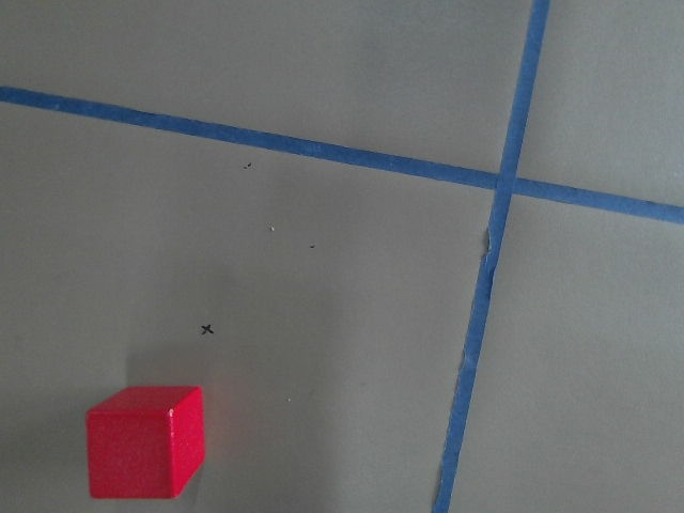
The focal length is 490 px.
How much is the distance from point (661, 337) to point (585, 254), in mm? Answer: 69 millimeters
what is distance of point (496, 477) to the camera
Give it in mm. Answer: 312 millimeters
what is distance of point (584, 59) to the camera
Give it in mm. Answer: 303 millimeters
